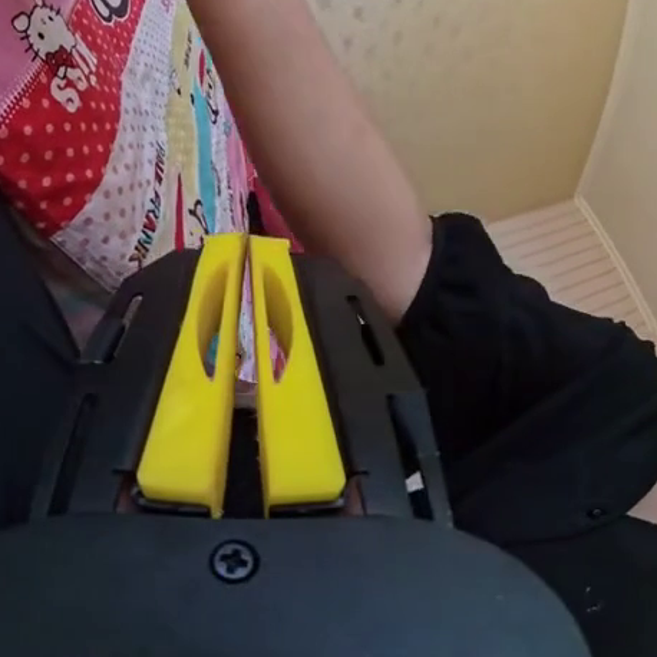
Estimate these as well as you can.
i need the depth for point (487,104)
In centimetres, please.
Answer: Around 279.1 cm
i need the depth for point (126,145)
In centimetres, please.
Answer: Around 46.5 cm
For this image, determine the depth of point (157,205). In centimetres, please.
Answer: Around 53.7 cm
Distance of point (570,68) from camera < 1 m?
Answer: No
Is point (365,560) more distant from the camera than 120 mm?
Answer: No
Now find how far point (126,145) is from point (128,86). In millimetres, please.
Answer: Around 140 mm
